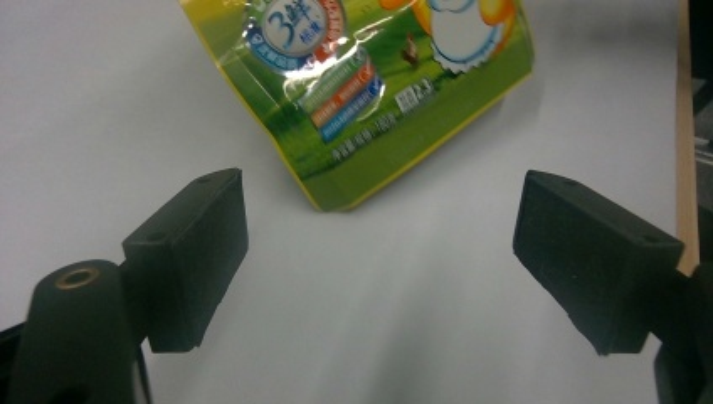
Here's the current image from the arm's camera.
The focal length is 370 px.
| the spot at (269,386) / the spot at (290,228) distance (centimetres) | 6.8 |
| camera-to-spot at (572,83) distance (centimetres) | 23.3 |
| estimated 3D distance, the spot at (471,37) to the spot at (500,295) (centimetres) | 11.7 |
| camera depth of the spot at (471,37) (centimetres) | 17.0 |
| lens-to-spot at (338,174) distance (centimetres) | 16.6 |
| the spot at (269,386) camera depth (centimetres) | 13.1 |
| the spot at (500,295) distance to camera (centimetres) | 15.0 |
